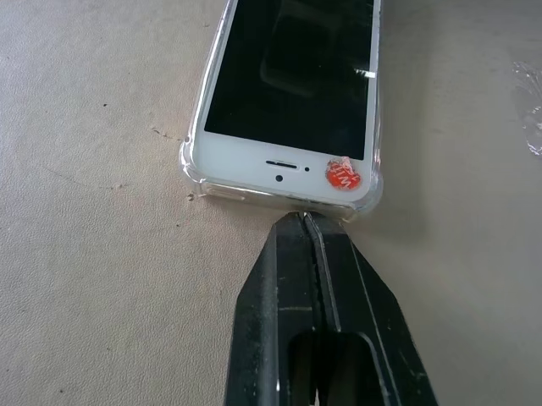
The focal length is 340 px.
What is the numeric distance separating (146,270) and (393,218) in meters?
0.07

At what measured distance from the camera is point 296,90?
11.2 centimetres

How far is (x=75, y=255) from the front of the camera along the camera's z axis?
0.09m

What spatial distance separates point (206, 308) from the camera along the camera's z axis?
0.09 metres

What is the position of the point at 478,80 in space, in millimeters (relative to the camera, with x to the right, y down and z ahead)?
(83, -49, 132)

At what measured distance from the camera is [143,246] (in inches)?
3.73

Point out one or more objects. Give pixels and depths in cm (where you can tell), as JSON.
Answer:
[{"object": "small red sticker", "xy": [343, 175], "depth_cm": 10.1}, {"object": "clear plastic phone case", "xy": [193, 169]}]

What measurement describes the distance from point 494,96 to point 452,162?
0.133ft

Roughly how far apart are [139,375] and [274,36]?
11.4cm

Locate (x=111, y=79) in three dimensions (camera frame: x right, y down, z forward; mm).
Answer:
(-56, -44, 117)

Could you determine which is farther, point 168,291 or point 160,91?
point 160,91

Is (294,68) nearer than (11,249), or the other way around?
(11,249)

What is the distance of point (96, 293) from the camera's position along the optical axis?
0.09 m

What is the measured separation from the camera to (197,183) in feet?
0.33

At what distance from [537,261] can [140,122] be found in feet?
0.44

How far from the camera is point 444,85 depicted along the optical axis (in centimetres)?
12.9

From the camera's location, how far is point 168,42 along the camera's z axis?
12.6 centimetres
